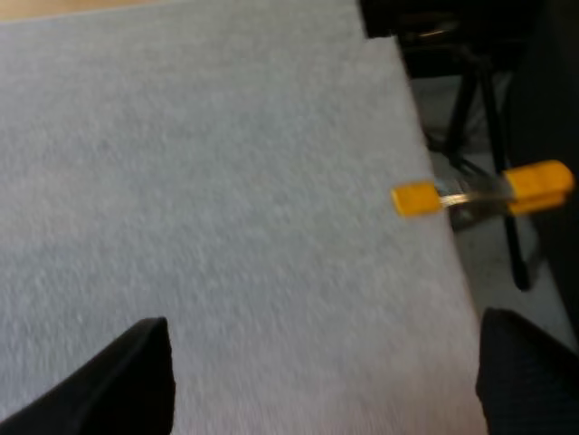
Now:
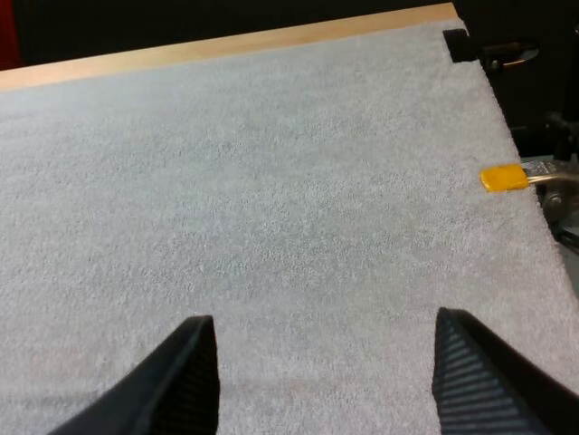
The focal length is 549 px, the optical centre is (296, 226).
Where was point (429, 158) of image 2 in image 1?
[337, 169]
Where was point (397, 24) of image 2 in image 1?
out of view
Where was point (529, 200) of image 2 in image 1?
[441, 228]
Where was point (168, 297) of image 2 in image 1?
[42, 360]
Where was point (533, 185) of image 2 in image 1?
[445, 209]
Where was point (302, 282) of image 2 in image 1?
[200, 336]
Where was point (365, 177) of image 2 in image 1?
[268, 193]
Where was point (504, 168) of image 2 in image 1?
[416, 186]
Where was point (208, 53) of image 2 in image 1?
[74, 7]
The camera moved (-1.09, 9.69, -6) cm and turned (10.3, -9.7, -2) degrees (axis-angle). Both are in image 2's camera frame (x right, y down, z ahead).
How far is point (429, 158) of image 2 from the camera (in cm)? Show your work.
Same point in image 1: (337, 169)
Lens distortion: small
Corrected for the turn = (337, 169) rotated by (-10.3, 9.7, 2) degrees = (433, 271)
Disparity in y = 271 - 158 = 113 px
Pixels from centre = 271 - 226 = 45 px
Depth = (focal length * move down - pixels from centre * move ahead) / disparity = (549 * 9.69 - 45 * (-6)) / 113 = (5319.81 - (-270)) / 113 = 5589.81 / 113 = 49.5 cm
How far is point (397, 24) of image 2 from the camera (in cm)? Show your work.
Same point in image 1: out of view, so can't triangulate
Estimated depth: about 67.6 cm
